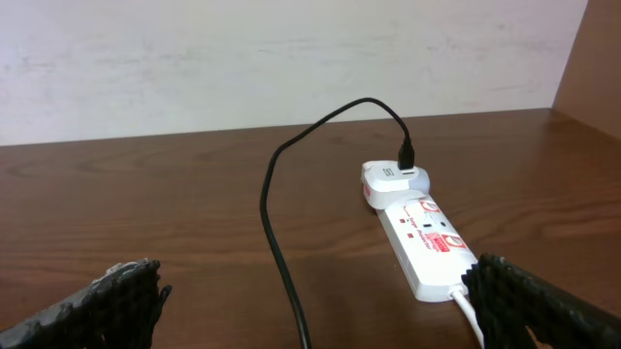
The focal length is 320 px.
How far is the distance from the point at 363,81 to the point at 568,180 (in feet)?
1.154

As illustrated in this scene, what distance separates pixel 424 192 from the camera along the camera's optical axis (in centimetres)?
35.3

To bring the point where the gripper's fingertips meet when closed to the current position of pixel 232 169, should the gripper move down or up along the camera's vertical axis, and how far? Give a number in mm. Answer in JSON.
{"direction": "up", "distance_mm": 41}

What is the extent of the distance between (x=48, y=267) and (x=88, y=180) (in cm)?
18.1

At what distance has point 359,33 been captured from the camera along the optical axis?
54.8 cm

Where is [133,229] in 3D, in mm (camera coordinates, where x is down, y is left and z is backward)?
(67, 207, -371)

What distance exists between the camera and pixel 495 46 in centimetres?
57.7

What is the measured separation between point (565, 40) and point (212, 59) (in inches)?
25.49

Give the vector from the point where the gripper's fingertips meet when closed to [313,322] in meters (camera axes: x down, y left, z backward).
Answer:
(0.089, -0.005, -0.165)

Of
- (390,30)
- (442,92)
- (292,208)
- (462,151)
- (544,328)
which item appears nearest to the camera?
(544,328)

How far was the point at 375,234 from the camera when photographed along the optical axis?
1.136 ft

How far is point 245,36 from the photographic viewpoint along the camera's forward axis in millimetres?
534

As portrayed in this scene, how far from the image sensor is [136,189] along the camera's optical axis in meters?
0.446

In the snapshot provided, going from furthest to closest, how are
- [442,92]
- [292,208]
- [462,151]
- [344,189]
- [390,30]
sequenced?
[442,92] > [390,30] > [462,151] > [344,189] > [292,208]

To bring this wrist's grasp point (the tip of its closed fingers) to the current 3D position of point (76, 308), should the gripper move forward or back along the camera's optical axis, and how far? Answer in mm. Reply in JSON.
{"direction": "back", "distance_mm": 27}

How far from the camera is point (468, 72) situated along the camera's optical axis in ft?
1.967

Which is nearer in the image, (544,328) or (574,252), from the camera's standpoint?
(544,328)

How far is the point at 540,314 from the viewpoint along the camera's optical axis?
0.216ft

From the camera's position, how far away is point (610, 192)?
0.397m

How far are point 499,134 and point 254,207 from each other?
0.446 m

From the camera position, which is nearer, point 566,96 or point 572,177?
point 572,177

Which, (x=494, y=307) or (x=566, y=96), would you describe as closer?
(x=494, y=307)

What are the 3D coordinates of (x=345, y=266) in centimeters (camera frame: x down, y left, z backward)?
(9.2, -3.8, -31.1)

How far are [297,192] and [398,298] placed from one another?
0.192m

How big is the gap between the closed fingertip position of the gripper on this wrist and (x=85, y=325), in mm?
55

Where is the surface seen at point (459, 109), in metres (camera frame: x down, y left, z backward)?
(-0.131, -0.309, -0.639)

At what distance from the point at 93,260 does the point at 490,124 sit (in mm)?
652
